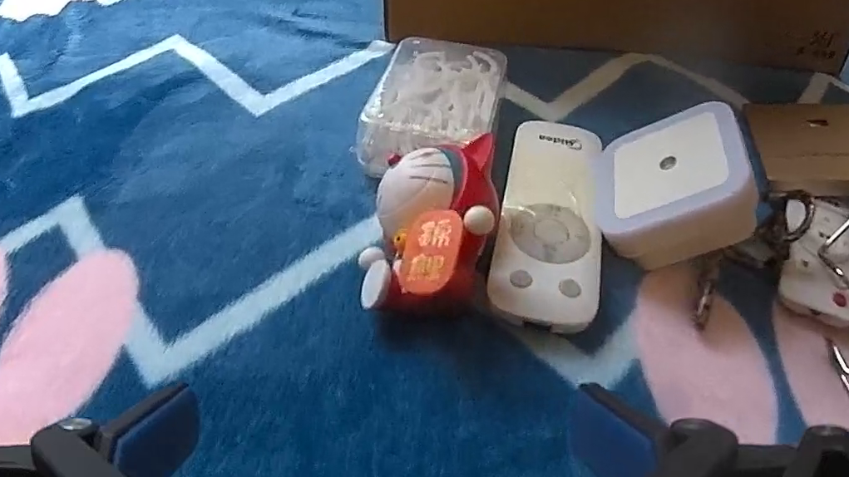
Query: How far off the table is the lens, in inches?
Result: 7.2 in.
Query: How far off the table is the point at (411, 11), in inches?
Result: 0.9 in.
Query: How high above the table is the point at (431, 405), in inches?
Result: 0.0 in.
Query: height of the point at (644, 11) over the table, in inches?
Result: 1.3 in.
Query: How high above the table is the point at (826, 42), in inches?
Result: 1.1 in.
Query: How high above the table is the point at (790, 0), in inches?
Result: 2.2 in.
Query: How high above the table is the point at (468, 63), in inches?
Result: 1.1 in.
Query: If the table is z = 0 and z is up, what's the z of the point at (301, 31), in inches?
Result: 0.0 in.
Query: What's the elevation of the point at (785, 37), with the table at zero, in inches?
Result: 1.0 in.
